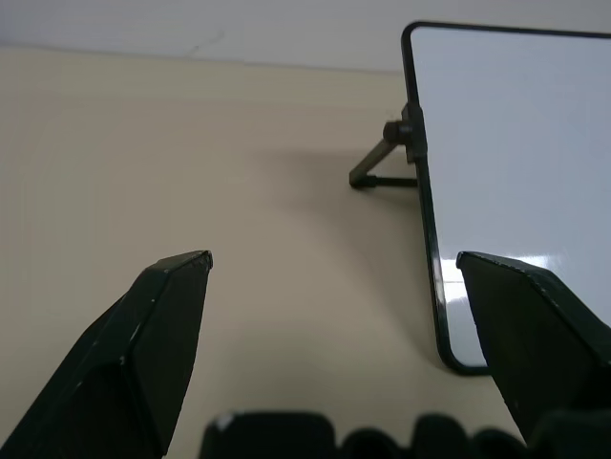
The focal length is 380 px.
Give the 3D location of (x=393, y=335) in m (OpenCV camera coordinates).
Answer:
(0.051, 0.059, 0.216)

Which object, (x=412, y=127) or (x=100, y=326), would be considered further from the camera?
(x=412, y=127)

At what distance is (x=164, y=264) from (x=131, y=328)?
0.074 feet

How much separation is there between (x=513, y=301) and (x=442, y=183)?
0.424 feet

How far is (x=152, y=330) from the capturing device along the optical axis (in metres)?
0.065

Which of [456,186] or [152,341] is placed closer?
[152,341]

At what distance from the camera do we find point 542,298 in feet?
0.228

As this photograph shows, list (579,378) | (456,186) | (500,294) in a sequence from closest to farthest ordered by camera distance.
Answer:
(579,378), (500,294), (456,186)

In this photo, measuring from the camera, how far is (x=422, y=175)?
197 mm

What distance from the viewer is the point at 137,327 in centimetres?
6.2

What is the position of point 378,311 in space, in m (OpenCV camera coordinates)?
(0.045, 0.048, 0.228)

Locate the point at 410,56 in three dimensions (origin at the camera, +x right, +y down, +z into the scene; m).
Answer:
(0.062, -0.101, 0.216)

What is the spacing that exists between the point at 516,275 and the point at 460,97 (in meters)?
0.166

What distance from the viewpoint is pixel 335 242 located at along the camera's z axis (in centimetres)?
26.1

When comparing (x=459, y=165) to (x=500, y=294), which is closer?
(x=500, y=294)

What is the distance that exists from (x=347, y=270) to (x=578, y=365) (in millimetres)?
186

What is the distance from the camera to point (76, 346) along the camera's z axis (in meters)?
0.061

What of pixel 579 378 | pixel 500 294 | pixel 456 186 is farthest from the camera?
pixel 456 186

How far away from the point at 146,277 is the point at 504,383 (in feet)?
0.254

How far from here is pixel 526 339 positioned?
2.87 inches

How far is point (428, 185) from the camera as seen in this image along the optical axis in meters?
0.196

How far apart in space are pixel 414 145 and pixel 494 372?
0.141 metres

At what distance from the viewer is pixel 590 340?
0.061 m
